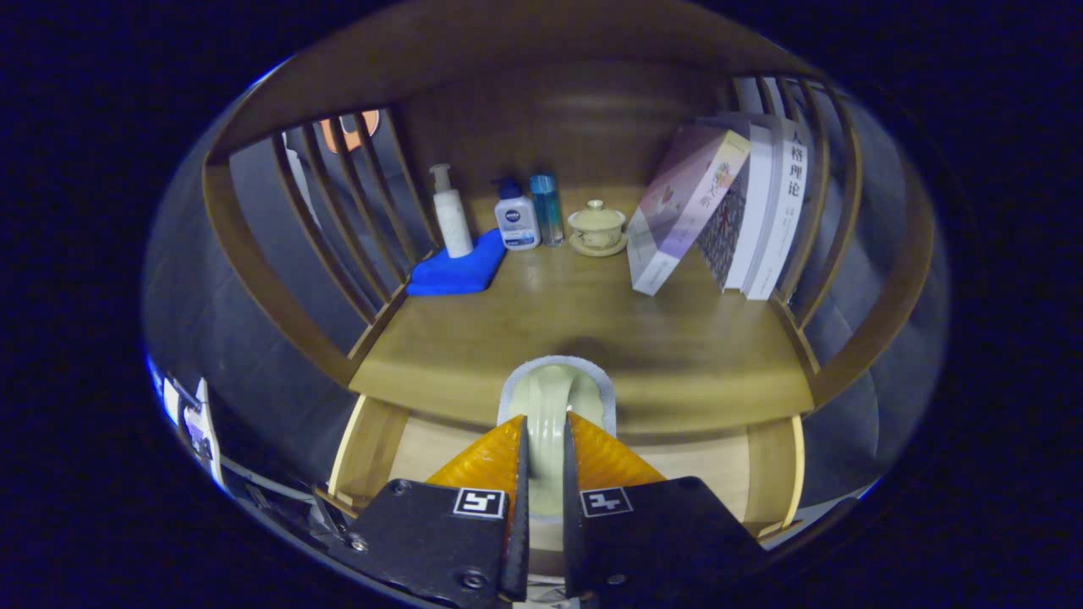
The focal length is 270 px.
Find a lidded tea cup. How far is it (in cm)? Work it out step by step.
Pixel: (597, 228)
Endpoints: (570, 228), (623, 228)
Span in pixels = 623 - 570 = 53 px
True span ~ 7.3 cm
Depth = focal length * true span / span in pixels = 270 * 7.3 / 53 = 37.2 cm
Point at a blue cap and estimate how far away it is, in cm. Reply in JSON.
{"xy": [509, 189], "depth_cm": 36.0}
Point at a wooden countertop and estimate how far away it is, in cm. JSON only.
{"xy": [677, 338], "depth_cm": 25.8}
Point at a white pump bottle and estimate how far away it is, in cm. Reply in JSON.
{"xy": [451, 218], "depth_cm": 39.4}
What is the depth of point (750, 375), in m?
0.204
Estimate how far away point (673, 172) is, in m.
0.271
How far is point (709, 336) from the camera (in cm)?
25.1
